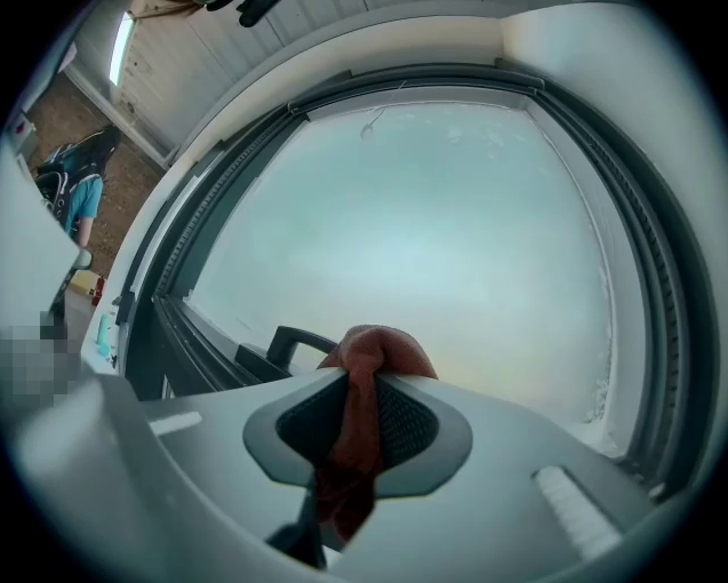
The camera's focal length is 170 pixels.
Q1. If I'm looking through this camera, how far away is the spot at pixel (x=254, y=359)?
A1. About 15.9 centimetres.

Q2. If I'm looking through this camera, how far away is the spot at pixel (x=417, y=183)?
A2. About 23.0 centimetres.

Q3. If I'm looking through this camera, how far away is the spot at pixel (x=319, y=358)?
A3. About 17.0 centimetres.

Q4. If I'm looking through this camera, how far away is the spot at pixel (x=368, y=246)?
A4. About 21.5 centimetres.

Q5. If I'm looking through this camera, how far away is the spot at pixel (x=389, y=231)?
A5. About 21.4 centimetres.

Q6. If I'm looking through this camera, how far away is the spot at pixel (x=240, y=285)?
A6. About 26.5 centimetres.

